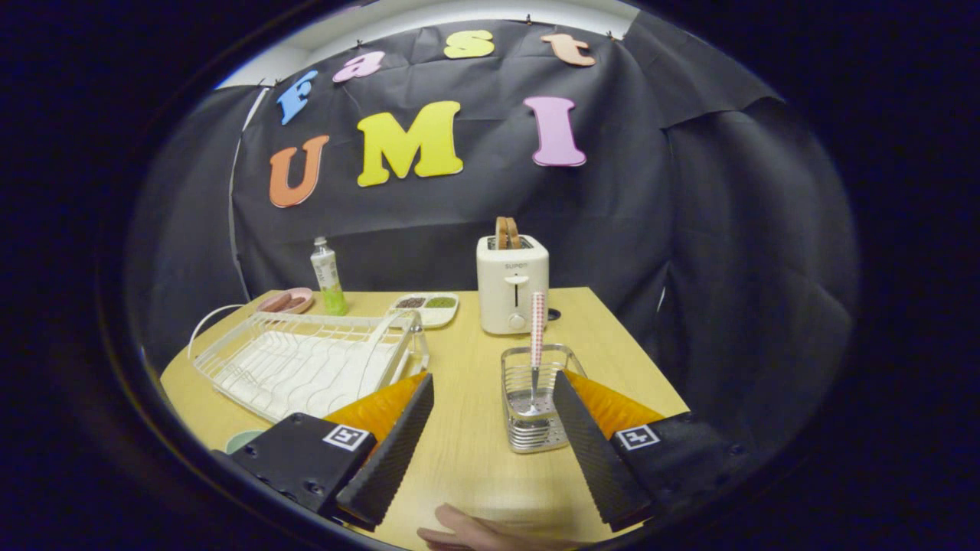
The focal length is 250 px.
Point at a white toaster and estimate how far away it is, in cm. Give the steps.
Location: (511, 268)
Edge pixels: (478, 285), (548, 282)
Size in pixels = √((548 − 478)² + (285 − 282)²) = 70 px
Actual size ≈ 12.9 cm
Distance = focal length × actual size ÷ size in pixels = 250 × 12.9 ÷ 70 = 46.1 cm
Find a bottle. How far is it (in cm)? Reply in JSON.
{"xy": [325, 257], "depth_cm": 48.8}
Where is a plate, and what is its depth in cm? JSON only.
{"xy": [437, 304], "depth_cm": 60.5}
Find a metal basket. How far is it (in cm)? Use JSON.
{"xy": [525, 431], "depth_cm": 21.1}
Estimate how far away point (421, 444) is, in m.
0.209
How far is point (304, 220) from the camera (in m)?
0.666
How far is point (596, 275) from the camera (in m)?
0.790
